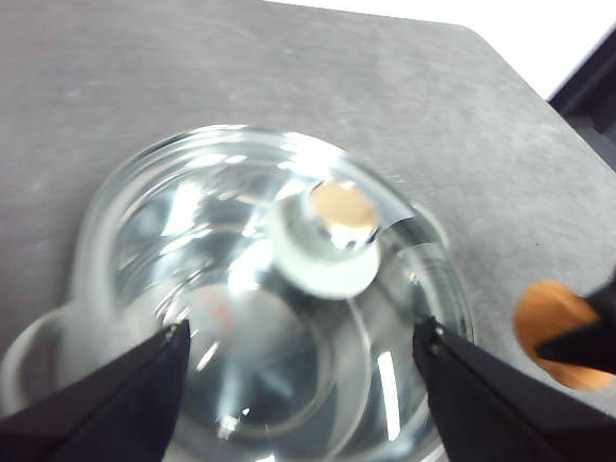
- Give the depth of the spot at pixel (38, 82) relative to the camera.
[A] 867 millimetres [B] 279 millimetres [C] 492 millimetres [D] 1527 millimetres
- C
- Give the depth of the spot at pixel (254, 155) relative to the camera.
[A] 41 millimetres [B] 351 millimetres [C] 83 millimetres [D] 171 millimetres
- B
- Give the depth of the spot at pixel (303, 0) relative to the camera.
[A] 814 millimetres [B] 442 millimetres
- A
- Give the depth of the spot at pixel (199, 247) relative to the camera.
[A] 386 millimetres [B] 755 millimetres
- A
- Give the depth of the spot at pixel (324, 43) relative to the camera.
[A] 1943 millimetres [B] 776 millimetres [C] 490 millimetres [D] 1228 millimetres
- B
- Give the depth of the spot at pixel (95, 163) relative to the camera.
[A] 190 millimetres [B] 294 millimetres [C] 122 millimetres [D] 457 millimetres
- D
